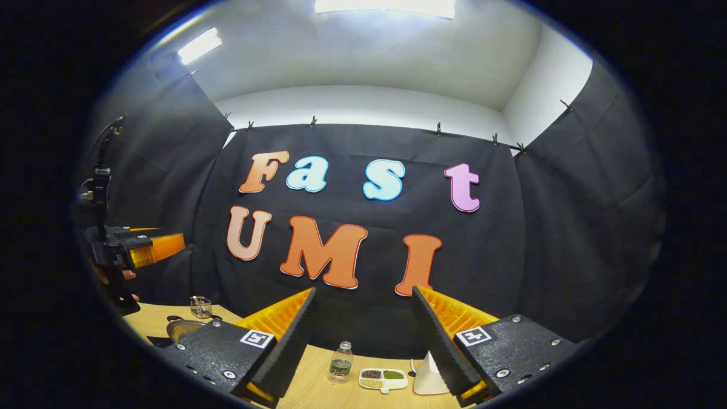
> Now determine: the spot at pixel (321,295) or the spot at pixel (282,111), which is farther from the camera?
the spot at pixel (282,111)
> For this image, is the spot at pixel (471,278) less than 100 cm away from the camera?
yes
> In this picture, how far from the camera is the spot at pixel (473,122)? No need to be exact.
roughly 200 cm
